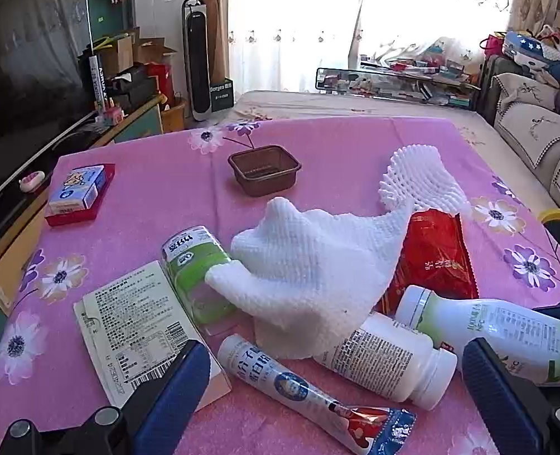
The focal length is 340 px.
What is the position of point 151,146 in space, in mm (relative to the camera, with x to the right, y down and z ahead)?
(-185, -117, 460)

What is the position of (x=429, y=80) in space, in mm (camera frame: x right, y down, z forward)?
(1093, -1152, 2266)

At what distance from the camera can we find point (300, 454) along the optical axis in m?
0.171

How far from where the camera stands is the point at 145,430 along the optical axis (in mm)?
68

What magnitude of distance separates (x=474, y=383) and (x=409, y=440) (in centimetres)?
11.9

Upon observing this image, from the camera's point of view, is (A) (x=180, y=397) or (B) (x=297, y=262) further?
(B) (x=297, y=262)

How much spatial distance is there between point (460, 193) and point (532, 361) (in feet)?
0.715

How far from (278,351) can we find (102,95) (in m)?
1.929

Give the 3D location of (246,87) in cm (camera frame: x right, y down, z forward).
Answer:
(-31.3, -119.9, 278.3)

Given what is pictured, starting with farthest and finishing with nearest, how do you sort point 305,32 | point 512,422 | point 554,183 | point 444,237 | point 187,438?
point 305,32 > point 554,183 > point 444,237 > point 187,438 > point 512,422

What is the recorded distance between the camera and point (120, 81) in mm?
1686

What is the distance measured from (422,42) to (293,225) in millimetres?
2875

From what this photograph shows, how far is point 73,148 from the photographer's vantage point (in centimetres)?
139.1

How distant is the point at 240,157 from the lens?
0.399 meters

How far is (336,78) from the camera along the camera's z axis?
8.071 ft

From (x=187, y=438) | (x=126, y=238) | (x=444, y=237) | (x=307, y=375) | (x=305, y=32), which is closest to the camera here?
(x=187, y=438)

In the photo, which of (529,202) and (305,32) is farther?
(305,32)

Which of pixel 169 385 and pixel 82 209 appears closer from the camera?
pixel 169 385

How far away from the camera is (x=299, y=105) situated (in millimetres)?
2189

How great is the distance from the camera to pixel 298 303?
18.9 centimetres

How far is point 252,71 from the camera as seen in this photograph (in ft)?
8.866

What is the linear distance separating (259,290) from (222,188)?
215 millimetres

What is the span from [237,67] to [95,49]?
4.487 feet
